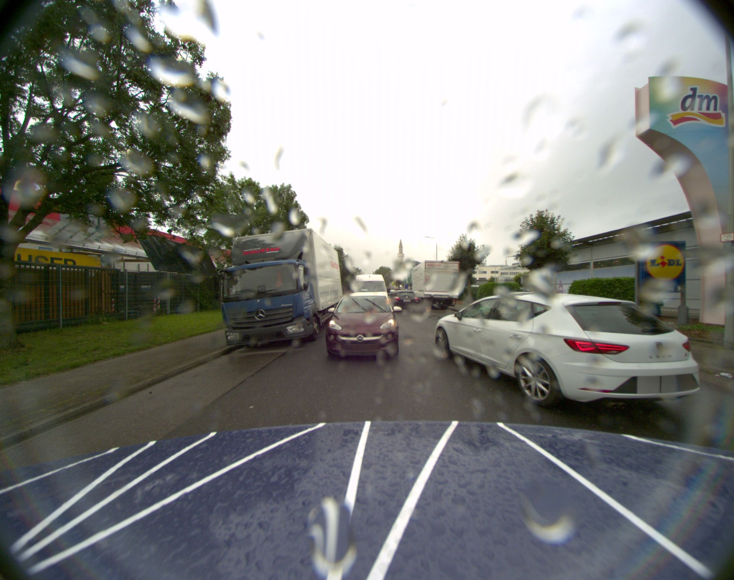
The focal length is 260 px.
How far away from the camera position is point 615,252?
17330 mm

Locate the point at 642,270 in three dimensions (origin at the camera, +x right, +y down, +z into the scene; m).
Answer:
(9.32, -0.76, 8.75)

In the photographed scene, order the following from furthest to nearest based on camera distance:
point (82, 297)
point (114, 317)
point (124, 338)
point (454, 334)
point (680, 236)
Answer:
point (680, 236)
point (114, 317)
point (82, 297)
point (124, 338)
point (454, 334)

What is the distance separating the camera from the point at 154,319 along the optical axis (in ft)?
43.7

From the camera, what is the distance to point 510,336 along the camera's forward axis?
12.2 ft

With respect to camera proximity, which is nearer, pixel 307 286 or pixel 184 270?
pixel 307 286

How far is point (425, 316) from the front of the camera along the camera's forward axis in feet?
50.9

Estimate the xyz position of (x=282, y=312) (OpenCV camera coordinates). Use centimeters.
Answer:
(-224, 50, 668)

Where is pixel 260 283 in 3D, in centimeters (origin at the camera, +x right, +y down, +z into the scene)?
(-344, -31, 823)

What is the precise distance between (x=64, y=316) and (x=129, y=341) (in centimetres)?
466

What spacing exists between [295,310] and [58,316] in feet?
32.7

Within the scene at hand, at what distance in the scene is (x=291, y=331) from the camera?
6.77 metres

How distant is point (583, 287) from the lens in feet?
38.6

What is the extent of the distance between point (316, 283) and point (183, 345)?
4905mm

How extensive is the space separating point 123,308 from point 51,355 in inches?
251

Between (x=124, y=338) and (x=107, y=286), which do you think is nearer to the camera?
(x=124, y=338)

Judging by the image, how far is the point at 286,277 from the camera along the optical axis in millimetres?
8267

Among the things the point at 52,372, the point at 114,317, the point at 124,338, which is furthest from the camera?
the point at 114,317

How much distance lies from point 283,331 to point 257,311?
85 cm

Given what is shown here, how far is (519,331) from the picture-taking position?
3.63 meters

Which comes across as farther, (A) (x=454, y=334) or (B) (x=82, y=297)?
(B) (x=82, y=297)

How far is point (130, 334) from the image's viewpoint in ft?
31.5

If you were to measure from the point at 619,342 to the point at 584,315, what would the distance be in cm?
43
